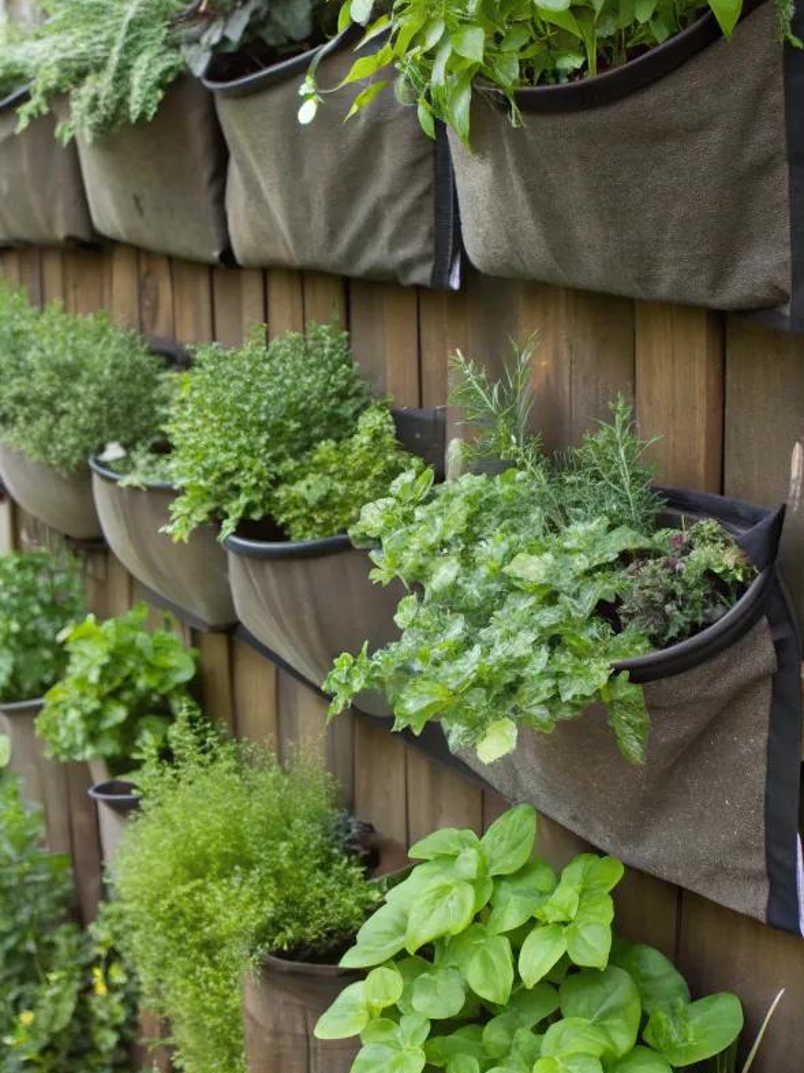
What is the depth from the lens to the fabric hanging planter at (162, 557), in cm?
261.3
